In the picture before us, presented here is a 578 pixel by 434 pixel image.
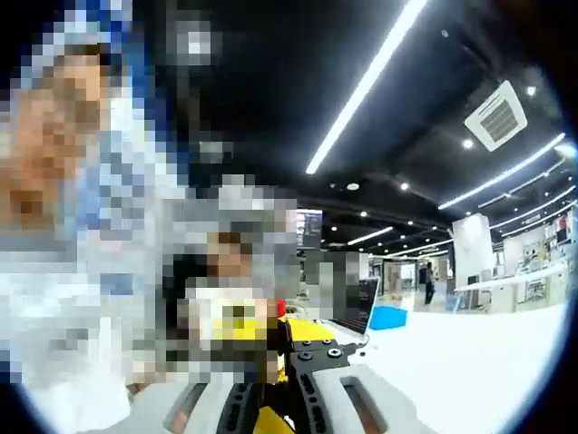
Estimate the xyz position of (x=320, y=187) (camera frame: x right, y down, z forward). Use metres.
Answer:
(0.595, -0.555, 3.532)

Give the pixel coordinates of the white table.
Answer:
(471,371)

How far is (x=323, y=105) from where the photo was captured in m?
1.962

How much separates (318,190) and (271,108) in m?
1.929

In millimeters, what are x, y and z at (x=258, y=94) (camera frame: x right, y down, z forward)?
(-334, -1402, 1849)

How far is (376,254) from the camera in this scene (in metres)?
5.634

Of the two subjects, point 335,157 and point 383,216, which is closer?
point 335,157

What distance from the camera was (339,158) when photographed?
282.0cm

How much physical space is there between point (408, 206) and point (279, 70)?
396.4 centimetres

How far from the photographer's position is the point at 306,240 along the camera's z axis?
1.603m

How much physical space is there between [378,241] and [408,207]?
6.568 ft

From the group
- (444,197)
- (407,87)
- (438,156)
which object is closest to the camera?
(407,87)

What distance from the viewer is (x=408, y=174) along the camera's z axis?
2.954 meters

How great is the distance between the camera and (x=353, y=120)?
6.971 feet

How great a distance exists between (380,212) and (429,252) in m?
2.734

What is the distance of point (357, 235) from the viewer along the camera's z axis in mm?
5471

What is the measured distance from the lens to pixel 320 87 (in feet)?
5.688

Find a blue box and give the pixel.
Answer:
(389, 317)

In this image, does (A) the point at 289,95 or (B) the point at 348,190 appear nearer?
(A) the point at 289,95

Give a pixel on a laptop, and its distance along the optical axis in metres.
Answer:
[360,306], 0.665 metres
